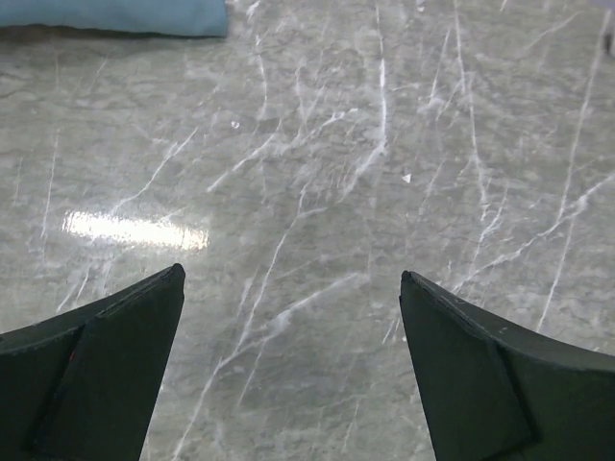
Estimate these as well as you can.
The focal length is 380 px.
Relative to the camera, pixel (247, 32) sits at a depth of 354 mm.
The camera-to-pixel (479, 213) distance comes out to 399 mm.
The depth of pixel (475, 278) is 389 mm.
